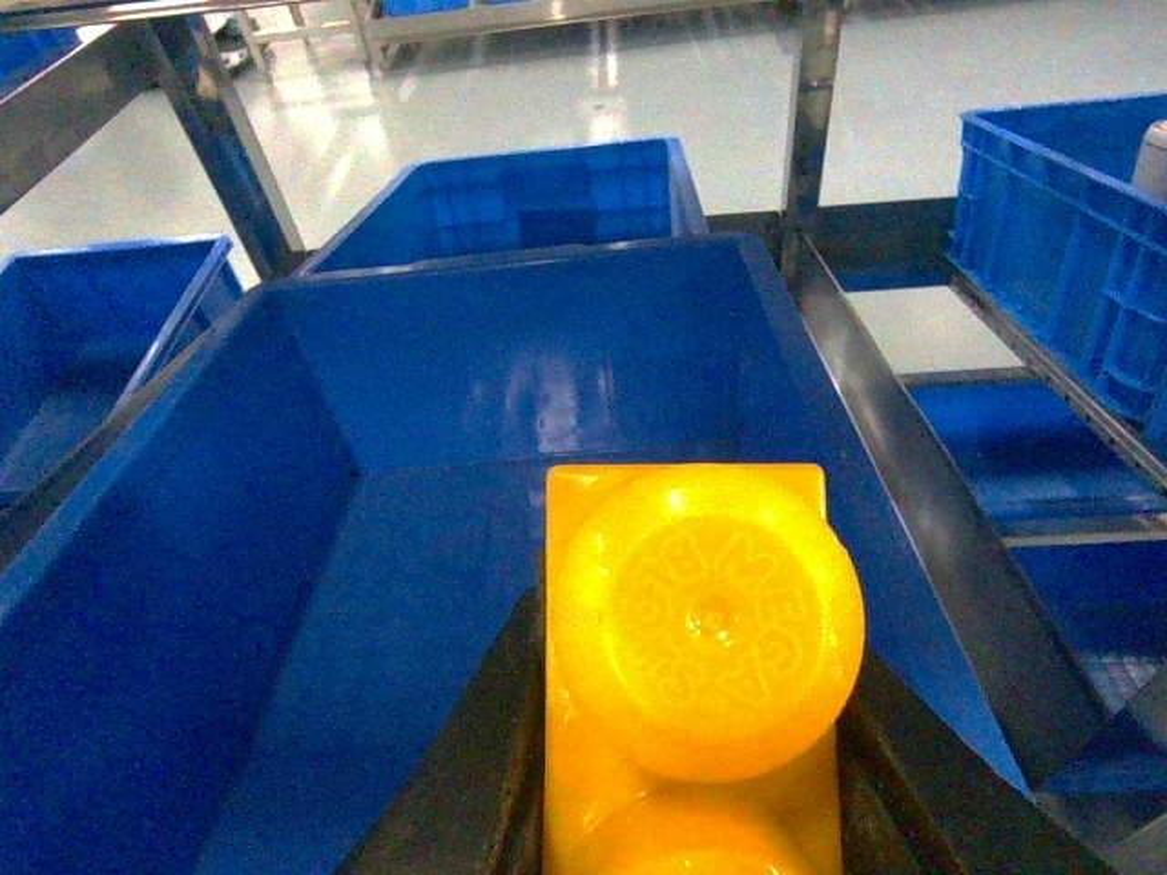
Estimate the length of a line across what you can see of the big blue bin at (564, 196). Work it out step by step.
Actual span ~ 33.4 cm
Edges: (354, 220), (692, 183)
Span in pixels = sqrt((692 - 354)**2 + (220 - 183)**2) = 340 px
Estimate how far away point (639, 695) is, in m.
0.063
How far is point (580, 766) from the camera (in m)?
0.071
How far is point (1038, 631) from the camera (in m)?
0.375
